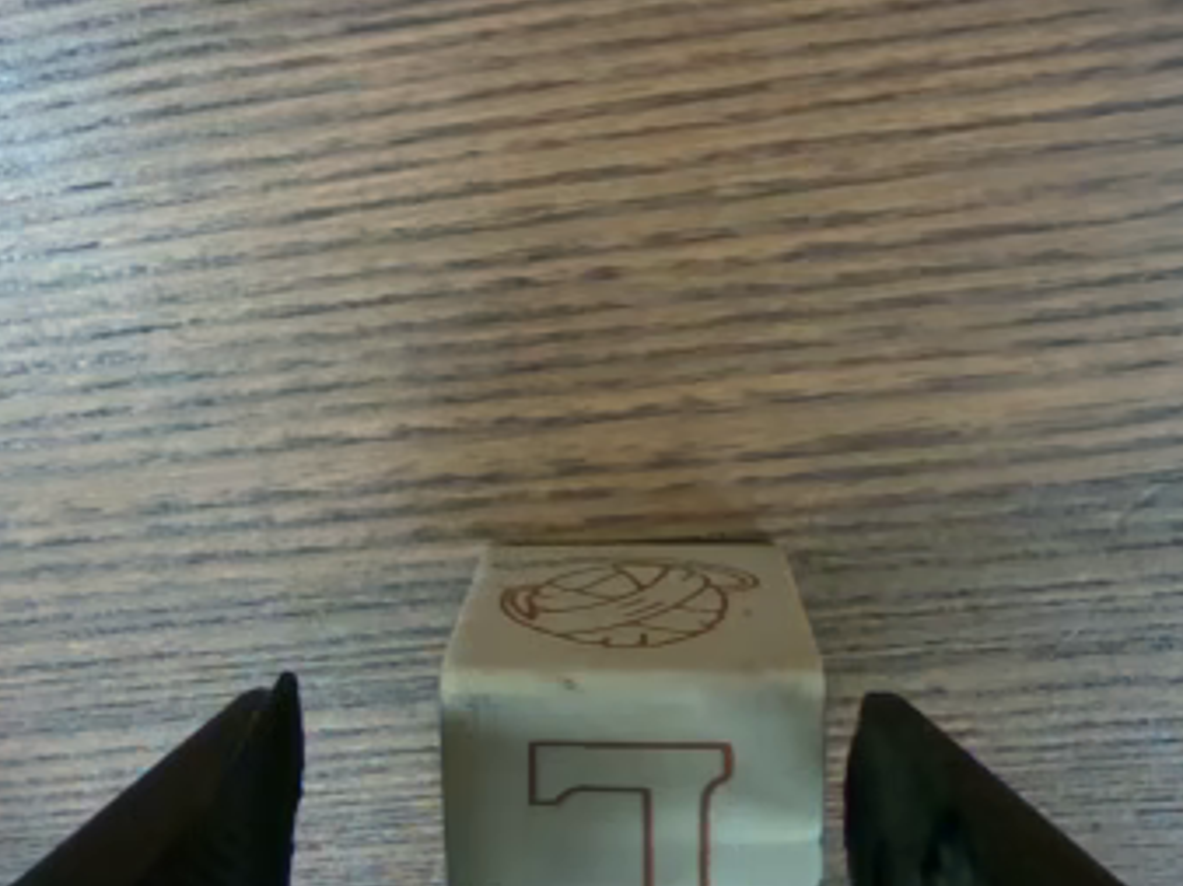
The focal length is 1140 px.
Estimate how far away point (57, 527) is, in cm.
12.0
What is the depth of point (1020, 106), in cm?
10.7
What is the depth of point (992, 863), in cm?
6.5
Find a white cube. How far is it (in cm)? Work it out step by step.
Pixel: (635, 677)
Opposite edges: (446, 752), (820, 752)
Span in pixels = 820 − 446 = 374 px
True span ≈ 2.9 cm
Depth = focal length × true span / span in pixels = 1140 × 2.9 / 374 = 8.8 cm
